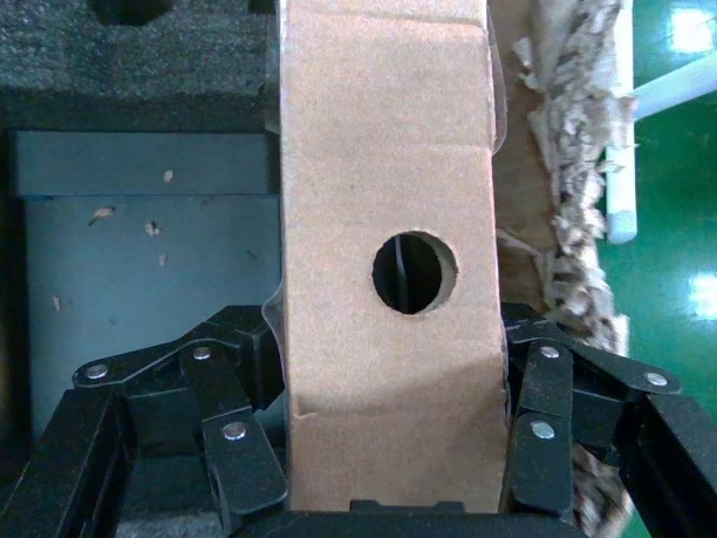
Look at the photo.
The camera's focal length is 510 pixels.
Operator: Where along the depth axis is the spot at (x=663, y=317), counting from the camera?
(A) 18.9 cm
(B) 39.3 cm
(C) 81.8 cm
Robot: B
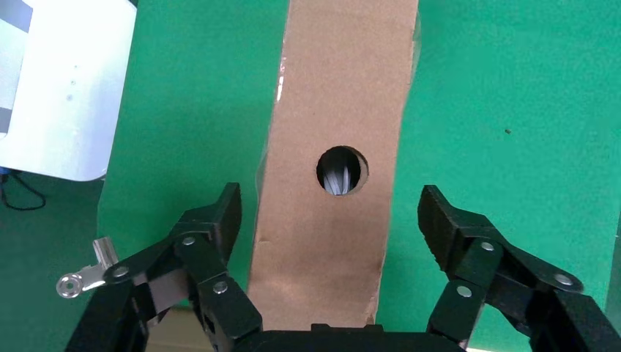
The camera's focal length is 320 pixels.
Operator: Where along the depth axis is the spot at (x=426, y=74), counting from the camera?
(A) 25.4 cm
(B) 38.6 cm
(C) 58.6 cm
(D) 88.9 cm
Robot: B
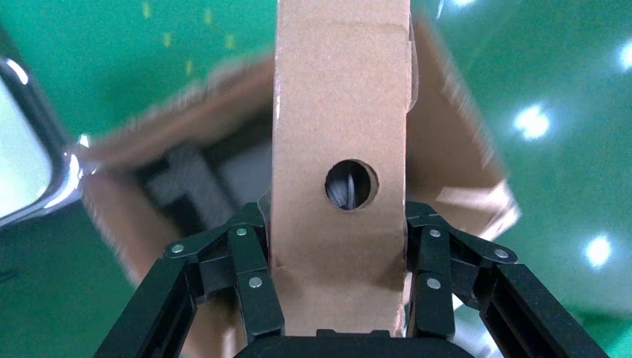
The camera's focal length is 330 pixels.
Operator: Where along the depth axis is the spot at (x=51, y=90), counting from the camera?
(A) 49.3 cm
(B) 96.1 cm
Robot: A
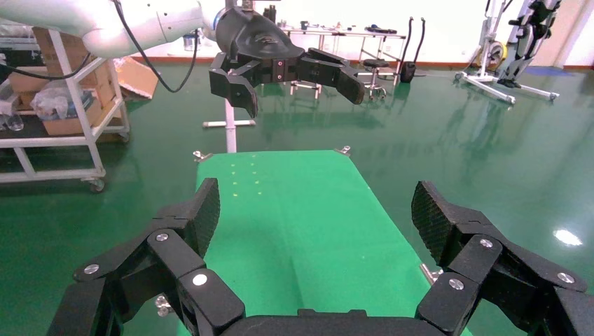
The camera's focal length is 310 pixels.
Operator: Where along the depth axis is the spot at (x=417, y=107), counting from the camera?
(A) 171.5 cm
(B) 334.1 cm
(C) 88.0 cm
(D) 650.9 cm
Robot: B
